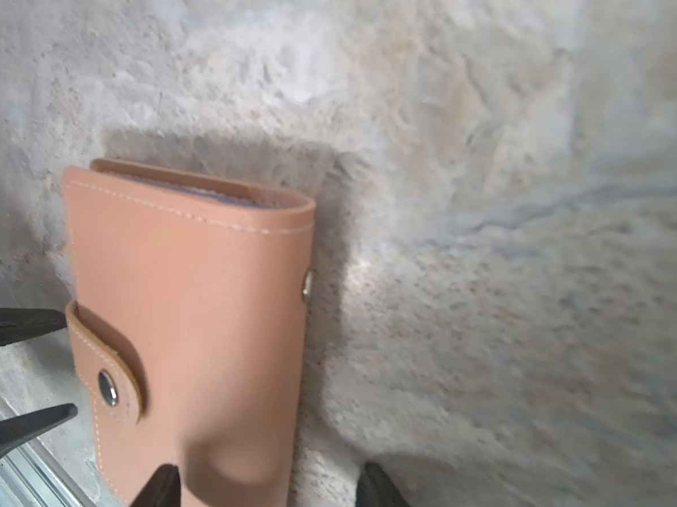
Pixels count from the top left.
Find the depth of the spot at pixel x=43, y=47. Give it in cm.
10.6 cm
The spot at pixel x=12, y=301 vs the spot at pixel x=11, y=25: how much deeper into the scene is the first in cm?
5.0 cm
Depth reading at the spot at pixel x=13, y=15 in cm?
10.8 cm
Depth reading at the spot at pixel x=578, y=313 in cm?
7.2 cm
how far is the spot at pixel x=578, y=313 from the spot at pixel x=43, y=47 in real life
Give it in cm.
15.2 cm
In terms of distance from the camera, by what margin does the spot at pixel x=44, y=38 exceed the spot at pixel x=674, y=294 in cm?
3.8 cm
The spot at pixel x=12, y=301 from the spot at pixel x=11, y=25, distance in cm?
11.7 cm
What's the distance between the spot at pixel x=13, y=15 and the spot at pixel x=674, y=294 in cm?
17.7 cm
